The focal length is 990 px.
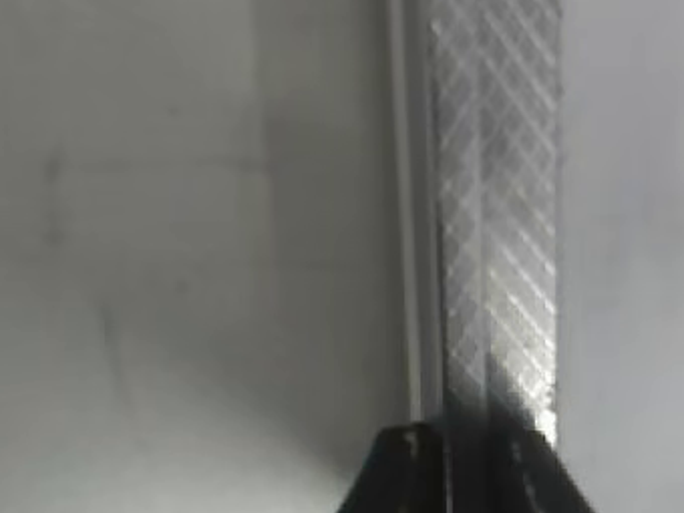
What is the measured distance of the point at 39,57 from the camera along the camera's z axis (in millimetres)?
98

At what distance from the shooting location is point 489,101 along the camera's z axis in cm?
10.1

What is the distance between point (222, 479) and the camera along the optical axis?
11.6 cm

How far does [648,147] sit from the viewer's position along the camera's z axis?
0.108 m

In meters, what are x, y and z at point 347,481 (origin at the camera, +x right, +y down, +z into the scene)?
(0.001, 0.027, 0.118)

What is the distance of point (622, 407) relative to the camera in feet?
0.388

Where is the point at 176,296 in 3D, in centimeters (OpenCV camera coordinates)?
(-1.7, 0.4, 10.6)

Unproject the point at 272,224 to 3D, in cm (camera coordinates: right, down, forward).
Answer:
(-0.7, -0.3, 10.6)

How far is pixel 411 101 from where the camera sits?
10.2cm

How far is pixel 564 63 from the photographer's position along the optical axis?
0.338 ft

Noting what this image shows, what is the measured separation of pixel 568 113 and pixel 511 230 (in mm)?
14

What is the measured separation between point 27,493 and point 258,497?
25 millimetres

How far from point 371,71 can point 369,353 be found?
0.032m

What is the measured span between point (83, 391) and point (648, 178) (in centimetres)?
6.7

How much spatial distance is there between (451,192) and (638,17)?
0.028 meters

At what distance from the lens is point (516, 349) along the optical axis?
108 mm

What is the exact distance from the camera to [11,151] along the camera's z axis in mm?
101

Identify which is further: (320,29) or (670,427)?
(670,427)

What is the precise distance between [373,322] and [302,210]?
1.6cm
